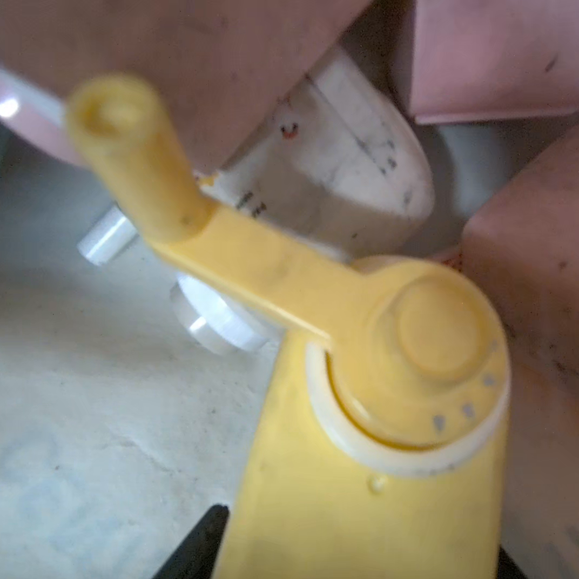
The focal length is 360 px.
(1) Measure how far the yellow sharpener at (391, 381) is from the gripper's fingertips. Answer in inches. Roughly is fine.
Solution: 2 inches.
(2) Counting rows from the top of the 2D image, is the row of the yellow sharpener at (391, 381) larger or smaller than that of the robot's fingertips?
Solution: Smaller.
